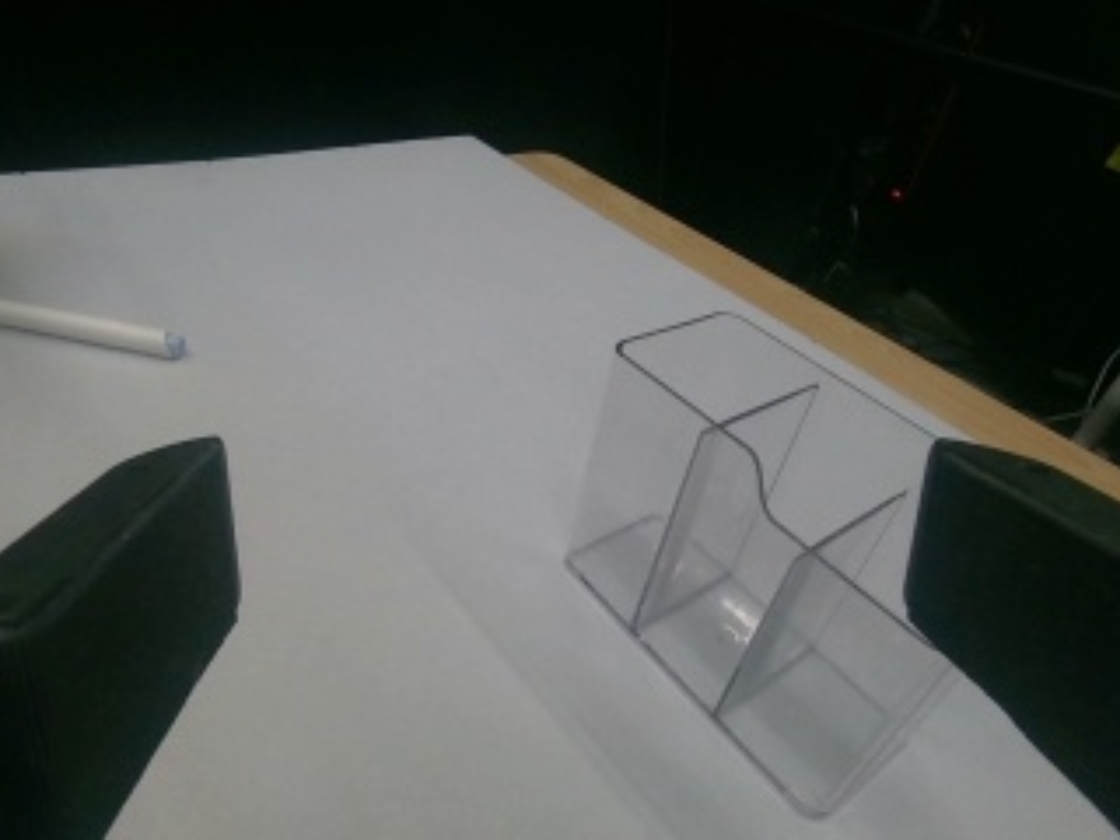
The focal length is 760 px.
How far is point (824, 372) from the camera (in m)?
0.254
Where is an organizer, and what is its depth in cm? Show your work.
Location: (754, 467)
Endpoints: (616, 363), (936, 696)
Size in the image = sqrt((936 - 616)**2 + (696 - 363)**2) = 462 px
Actual size ~ 12.5 cm
Distance from the camera = focal length * actual size / size in the image = 760 * 12.5 / 462 = 20.6 cm
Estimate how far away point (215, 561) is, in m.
0.085
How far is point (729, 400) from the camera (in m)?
0.272
